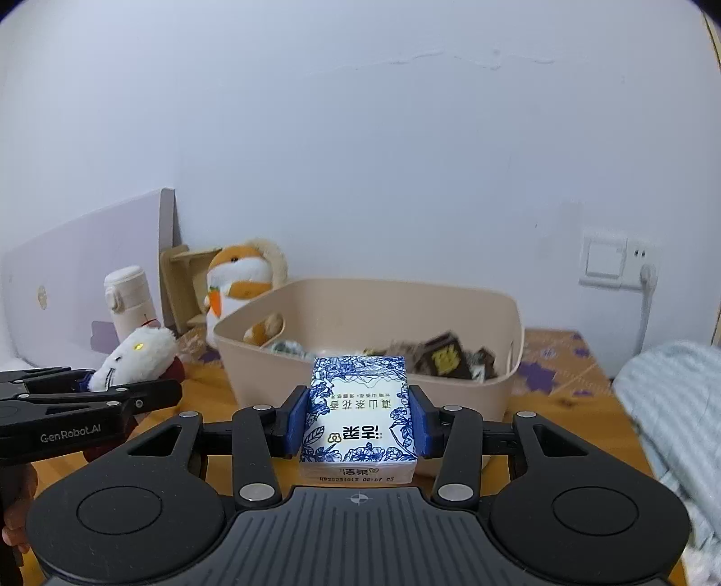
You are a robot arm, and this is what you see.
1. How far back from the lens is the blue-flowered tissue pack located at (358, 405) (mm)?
Approximately 129mm
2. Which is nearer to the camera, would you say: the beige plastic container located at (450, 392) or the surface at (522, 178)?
The beige plastic container located at (450, 392)
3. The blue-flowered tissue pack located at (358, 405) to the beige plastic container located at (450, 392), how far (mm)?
Approximately 111mm
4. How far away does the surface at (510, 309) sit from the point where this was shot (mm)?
Approximately 347mm
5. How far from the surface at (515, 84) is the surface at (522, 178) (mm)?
Approximately 160mm
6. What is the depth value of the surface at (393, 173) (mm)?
Approximately 505mm
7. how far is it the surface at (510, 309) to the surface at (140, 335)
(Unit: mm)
Approximately 351mm
